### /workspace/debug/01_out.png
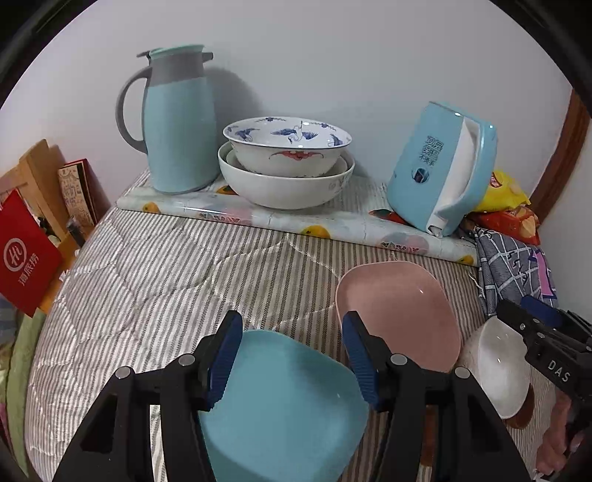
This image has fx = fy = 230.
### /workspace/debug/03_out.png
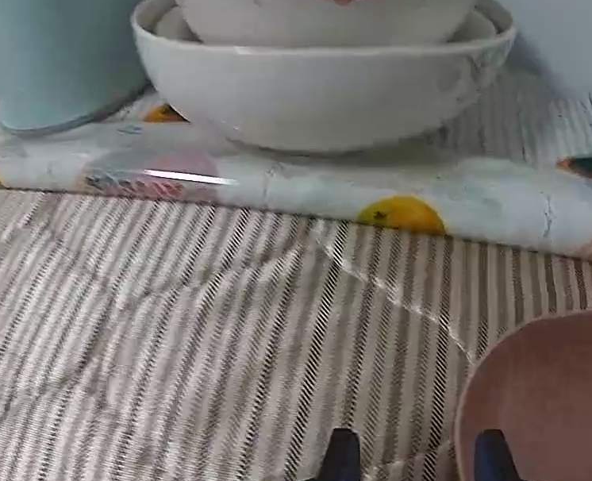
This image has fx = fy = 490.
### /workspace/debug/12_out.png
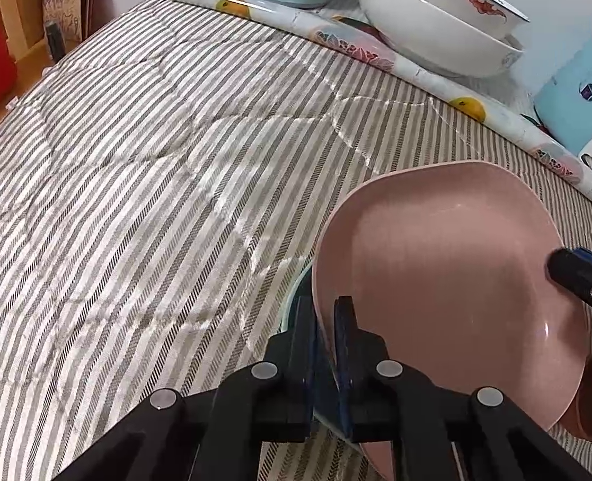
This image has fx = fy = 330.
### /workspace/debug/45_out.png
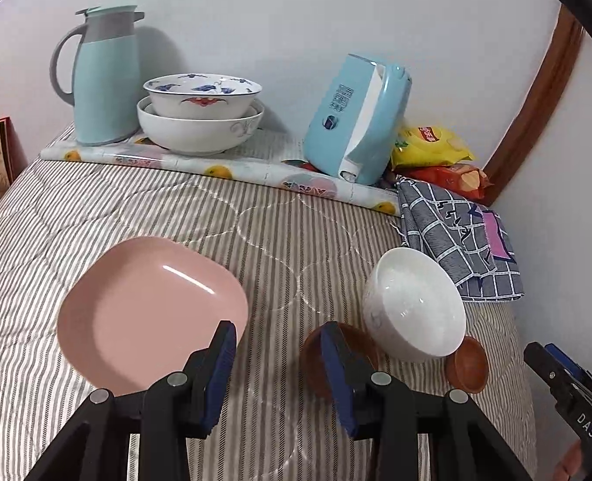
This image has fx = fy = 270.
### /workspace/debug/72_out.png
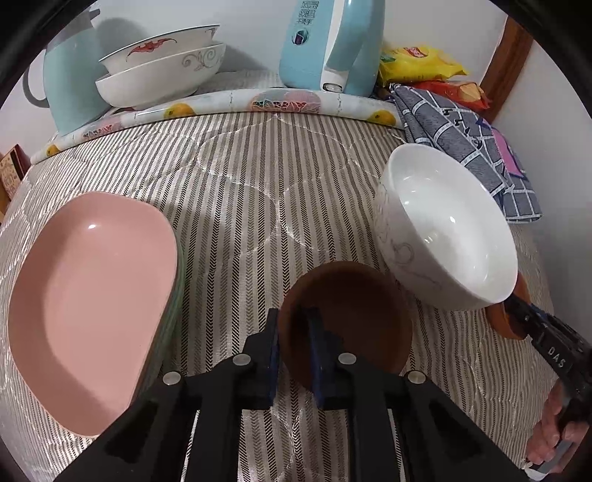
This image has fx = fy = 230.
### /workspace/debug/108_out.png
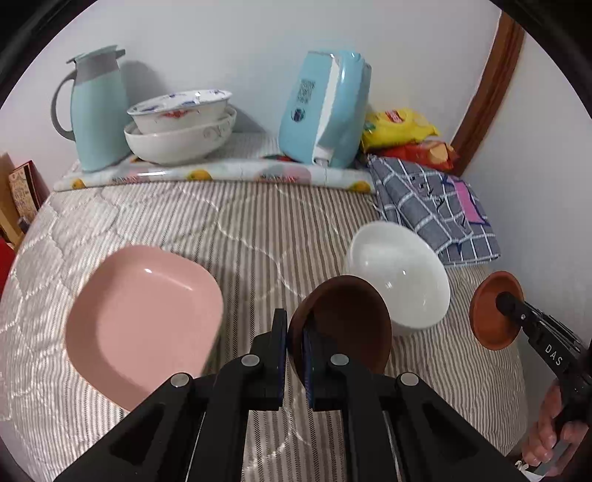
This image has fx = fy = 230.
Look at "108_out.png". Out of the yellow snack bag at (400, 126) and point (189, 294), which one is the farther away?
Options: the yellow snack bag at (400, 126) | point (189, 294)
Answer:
the yellow snack bag at (400, 126)
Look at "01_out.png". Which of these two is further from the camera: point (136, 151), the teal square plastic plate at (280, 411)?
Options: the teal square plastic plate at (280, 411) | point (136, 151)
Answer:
point (136, 151)
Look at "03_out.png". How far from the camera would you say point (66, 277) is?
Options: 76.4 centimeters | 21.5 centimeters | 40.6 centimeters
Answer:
21.5 centimeters
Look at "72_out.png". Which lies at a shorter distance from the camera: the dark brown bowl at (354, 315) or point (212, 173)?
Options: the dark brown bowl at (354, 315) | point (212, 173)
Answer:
the dark brown bowl at (354, 315)
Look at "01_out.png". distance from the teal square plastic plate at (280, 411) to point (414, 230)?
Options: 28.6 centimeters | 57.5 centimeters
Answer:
28.6 centimeters
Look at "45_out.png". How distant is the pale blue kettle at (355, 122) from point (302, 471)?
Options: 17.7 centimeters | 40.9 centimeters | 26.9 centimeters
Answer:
40.9 centimeters
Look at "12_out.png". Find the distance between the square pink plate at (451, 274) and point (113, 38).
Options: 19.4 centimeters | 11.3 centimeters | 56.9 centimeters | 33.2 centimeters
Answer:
33.2 centimeters
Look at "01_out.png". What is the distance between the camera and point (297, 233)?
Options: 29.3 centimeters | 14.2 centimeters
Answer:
29.3 centimeters
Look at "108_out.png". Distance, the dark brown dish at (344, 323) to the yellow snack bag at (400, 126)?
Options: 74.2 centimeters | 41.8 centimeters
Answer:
41.8 centimeters
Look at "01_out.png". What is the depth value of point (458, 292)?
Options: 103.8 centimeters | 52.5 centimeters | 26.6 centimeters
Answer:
26.6 centimeters
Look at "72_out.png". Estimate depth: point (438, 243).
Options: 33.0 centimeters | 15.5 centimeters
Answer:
15.5 centimeters
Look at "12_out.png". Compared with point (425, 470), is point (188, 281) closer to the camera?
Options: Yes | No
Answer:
No
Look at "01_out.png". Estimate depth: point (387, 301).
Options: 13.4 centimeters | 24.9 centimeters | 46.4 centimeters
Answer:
24.9 centimeters
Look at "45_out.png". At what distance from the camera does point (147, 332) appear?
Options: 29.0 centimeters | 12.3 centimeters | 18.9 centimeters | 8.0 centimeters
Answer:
18.9 centimeters
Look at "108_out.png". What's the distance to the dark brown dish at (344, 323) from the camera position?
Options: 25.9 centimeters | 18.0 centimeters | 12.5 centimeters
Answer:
12.5 centimeters
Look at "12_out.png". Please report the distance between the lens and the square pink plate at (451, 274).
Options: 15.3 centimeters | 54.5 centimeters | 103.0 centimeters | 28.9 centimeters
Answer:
15.3 centimeters
